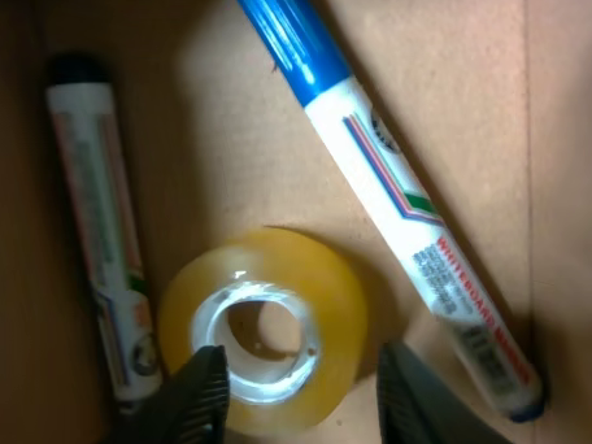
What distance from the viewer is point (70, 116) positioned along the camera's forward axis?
0.113 meters

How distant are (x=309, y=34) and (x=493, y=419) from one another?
12.1cm

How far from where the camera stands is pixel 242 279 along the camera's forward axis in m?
0.117

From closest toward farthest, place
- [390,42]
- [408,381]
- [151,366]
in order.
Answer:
[408,381] < [390,42] < [151,366]

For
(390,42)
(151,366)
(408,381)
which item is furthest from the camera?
(151,366)

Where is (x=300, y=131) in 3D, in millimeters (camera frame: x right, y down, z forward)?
(1, -24, 112)

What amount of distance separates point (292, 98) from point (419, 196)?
0.042 meters

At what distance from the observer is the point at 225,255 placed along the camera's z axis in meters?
0.119

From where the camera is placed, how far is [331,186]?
114 mm

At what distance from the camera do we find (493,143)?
4.22 inches

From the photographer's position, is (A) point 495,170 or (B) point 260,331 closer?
(A) point 495,170

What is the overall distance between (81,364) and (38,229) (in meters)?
0.044

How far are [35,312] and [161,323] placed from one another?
34 mm

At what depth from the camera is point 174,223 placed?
12.6 cm

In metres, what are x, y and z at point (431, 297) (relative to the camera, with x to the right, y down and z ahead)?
(0.035, 0.019, 0.108)

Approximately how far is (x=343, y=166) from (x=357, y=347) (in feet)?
0.167

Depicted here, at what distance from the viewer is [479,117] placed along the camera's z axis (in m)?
0.106

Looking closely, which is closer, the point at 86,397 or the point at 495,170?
the point at 495,170

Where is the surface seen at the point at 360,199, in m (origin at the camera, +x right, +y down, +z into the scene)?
(0.016, -0.006, 0.106)

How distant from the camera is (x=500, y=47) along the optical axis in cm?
10.1

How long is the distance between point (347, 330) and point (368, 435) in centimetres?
4.4

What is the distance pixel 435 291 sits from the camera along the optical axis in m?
0.106

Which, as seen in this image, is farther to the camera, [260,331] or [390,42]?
[260,331]
